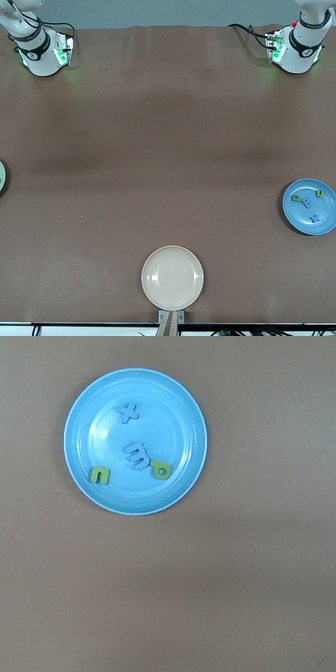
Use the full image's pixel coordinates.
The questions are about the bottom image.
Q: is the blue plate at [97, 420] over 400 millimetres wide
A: No
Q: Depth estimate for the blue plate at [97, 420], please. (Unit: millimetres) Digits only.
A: 590
